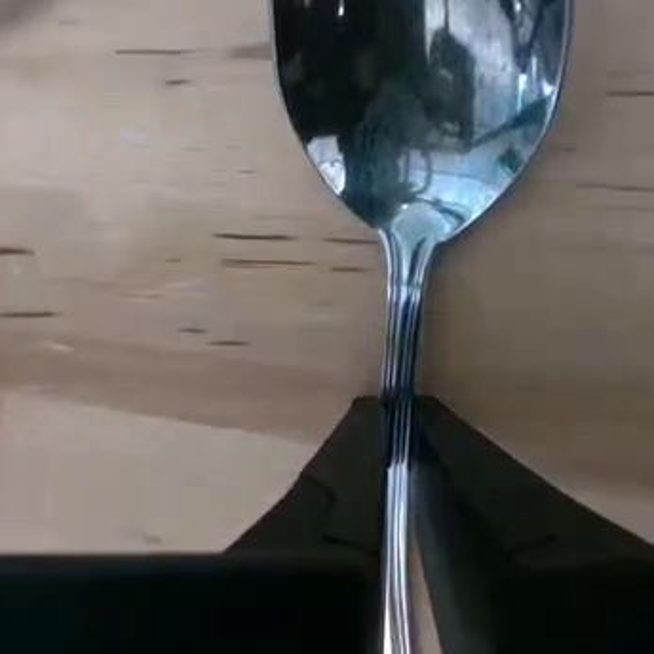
What tool-frame translation puts the tip on the spoon at (417, 84), in cm?
=> right: 0.1 centimetres, then up: 5.6 centimetres, then back: 0.4 centimetres
